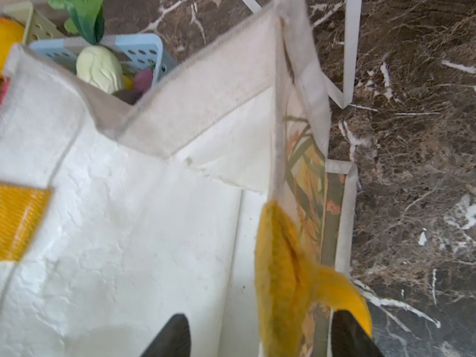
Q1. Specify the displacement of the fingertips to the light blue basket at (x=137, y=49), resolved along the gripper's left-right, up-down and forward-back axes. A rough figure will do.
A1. Go 0.13 m left, 0.06 m up and 0.27 m forward.

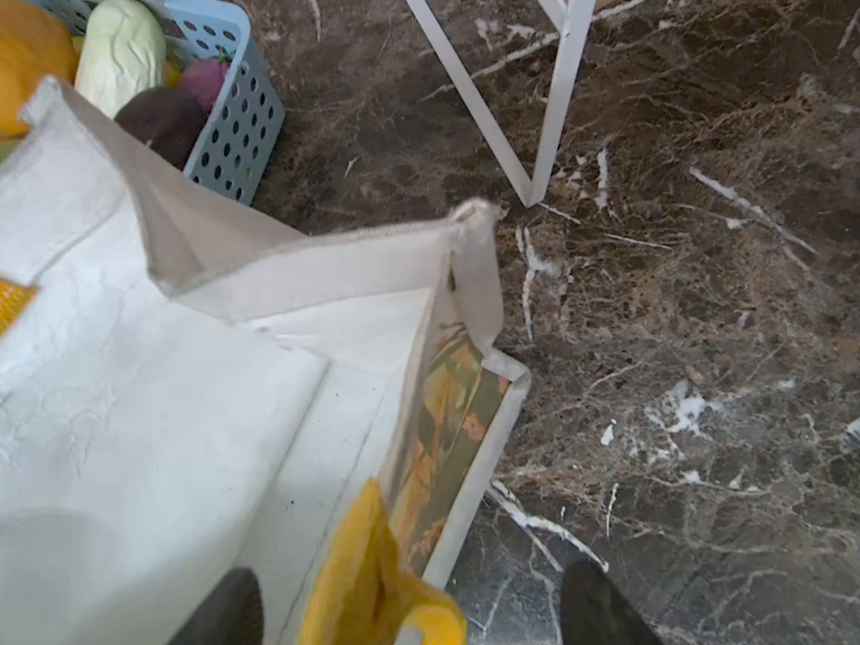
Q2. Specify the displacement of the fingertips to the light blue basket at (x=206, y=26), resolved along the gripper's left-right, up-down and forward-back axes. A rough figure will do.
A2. Go 0.12 m left, 0.08 m up and 0.30 m forward.

